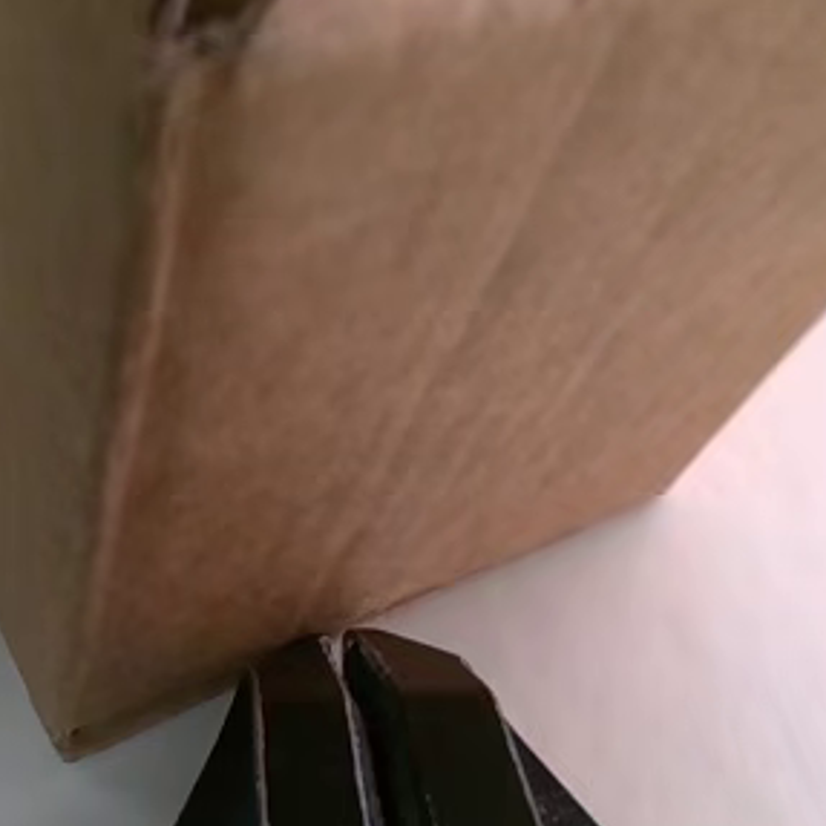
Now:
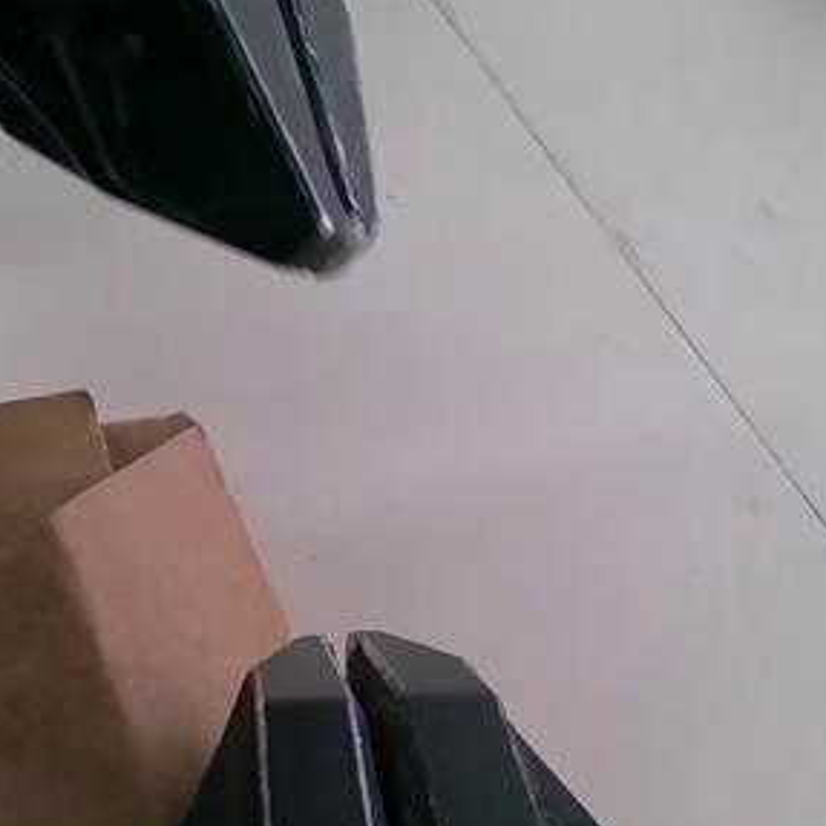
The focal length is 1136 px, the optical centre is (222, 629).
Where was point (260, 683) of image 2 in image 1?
on the gripper
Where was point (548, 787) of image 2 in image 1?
on the gripper
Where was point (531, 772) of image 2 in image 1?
on the gripper
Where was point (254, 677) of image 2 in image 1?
on the gripper
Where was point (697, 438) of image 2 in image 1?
out of view
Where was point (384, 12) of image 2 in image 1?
out of view
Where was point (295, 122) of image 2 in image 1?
out of view
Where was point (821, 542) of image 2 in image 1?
out of view
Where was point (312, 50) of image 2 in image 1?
out of view
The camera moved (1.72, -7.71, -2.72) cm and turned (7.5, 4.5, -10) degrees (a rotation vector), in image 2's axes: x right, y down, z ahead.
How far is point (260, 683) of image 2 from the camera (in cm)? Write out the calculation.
Match in image 1: it moves with the camera, so can't triangulate
Depth ≈ 9.4 cm
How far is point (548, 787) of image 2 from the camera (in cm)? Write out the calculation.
Match in image 1: it moves with the camera, so can't triangulate
Depth ≈ 7.4 cm
